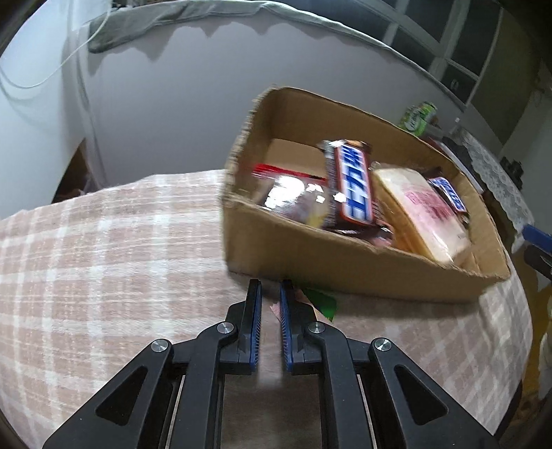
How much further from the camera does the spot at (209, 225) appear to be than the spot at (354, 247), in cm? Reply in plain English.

Around 6.4 cm, I think.

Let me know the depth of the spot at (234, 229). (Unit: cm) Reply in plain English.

Maybe 9.1 cm.

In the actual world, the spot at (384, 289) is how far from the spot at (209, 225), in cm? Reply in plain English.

It's about 12.5 cm.

